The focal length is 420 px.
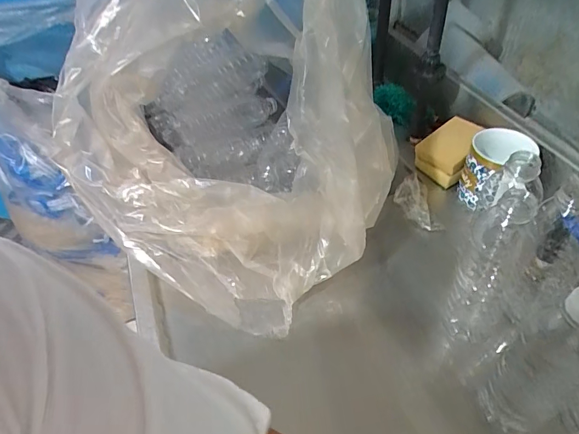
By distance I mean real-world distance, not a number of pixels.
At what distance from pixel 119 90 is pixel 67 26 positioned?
60.1cm

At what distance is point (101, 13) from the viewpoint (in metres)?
0.593

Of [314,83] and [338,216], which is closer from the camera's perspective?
[314,83]

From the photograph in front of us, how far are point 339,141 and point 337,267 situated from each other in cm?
16.3

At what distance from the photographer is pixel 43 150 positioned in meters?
1.033

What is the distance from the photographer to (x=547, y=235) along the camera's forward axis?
42.0 cm

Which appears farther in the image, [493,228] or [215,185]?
[215,185]

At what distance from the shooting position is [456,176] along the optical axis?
0.673 metres

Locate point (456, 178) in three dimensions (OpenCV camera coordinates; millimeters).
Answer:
(267, -61, 675)

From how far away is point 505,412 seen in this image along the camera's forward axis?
40.7 centimetres

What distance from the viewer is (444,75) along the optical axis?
67.0cm

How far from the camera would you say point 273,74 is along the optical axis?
0.850 m

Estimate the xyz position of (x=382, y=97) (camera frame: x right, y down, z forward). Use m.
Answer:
(0.153, -0.196, 0.689)

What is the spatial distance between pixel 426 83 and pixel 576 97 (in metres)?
0.249

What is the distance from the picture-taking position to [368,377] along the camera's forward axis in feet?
1.680

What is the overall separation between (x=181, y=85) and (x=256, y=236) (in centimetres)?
43.5

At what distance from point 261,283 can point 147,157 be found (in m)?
0.231

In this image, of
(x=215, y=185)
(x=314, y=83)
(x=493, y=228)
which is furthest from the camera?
(x=215, y=185)

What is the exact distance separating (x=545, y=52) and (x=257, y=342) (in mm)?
652

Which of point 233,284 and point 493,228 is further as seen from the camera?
point 233,284

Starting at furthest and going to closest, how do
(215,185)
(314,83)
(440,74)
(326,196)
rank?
(440,74) → (215,185) → (326,196) → (314,83)

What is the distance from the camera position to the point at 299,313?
1.792ft

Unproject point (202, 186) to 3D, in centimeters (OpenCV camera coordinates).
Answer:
(-11.9, -4.1, 57.2)
